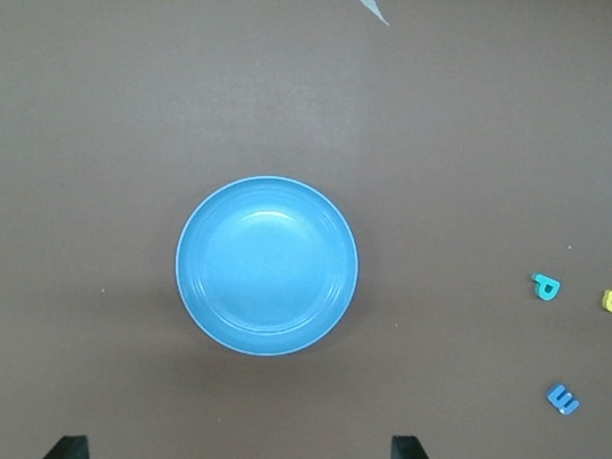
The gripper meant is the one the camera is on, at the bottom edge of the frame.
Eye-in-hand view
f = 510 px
how far to the blue plate seen at [265, 254] from the fingertips
Approx. 41.5 centimetres.
